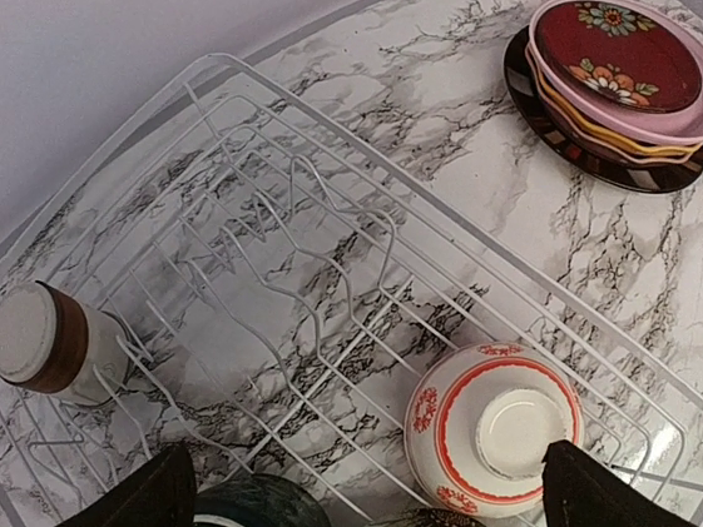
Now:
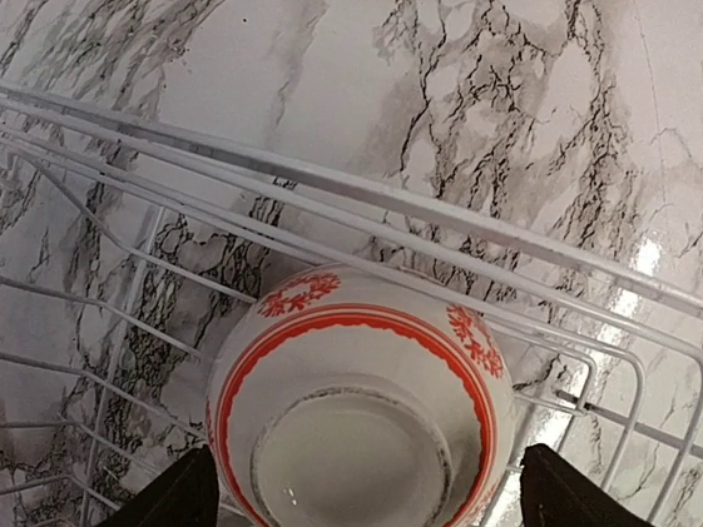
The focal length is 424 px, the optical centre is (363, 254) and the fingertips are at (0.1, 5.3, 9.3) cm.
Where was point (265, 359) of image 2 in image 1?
[488, 372]
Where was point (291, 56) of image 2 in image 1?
[500, 212]
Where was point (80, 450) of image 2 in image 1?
[257, 409]
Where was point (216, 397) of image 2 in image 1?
[446, 385]
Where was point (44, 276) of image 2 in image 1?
[281, 280]
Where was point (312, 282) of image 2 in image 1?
[508, 345]
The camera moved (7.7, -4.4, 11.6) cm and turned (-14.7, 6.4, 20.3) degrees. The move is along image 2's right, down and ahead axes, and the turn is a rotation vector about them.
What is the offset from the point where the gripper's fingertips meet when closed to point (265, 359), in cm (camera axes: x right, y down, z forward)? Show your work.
Match in image 1: (488, 372)
Lens distortion: too large to triangulate
Depth ≈ 11.1 cm
Right of the camera ≈ -2.7 cm
Down from the camera ≈ 2.9 cm
From the fingertips = (right, down, depth) - fingertips = (-2.7, 2.9, 11.1) - (0.1, 5.3, 9.3) = (-2.8, -2.4, 1.8) cm
Between the fingers? no
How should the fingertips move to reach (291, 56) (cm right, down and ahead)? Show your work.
Match in image 1: (500, 212)
Lens distortion: too large to triangulate
Depth ≈ 19.1 cm
Right of the camera ≈ -3.6 cm
Down from the camera ≈ -9.7 cm
From the fingertips = (right, down, depth) - fingertips = (-3.6, -9.7, 19.1) - (0.1, 5.3, 9.3) = (-3.7, -15.0, 9.8) cm
Between the fingers? no
